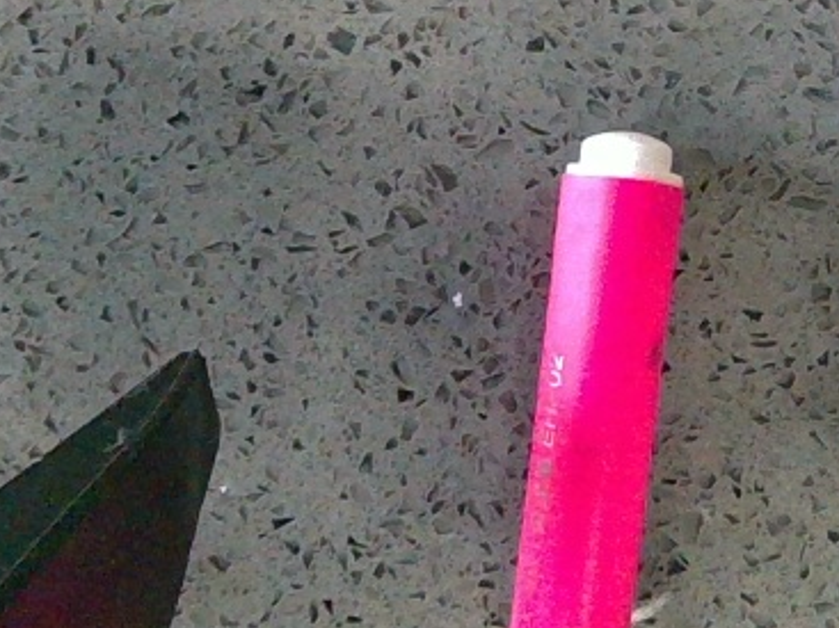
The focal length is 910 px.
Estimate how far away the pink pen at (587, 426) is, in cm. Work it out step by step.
Actual size ≈ 1.4 cm
Edge pixels: (536, 420), (652, 435)
Apparent size = √((652 − 536)² + (435 − 420)²) = 117 px
Depth = focal length × actual size ÷ apparent size = 910 × 1.4 ÷ 117 = 10.9 cm
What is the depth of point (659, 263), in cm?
10.7
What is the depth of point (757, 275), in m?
0.12
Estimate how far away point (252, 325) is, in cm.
12.3
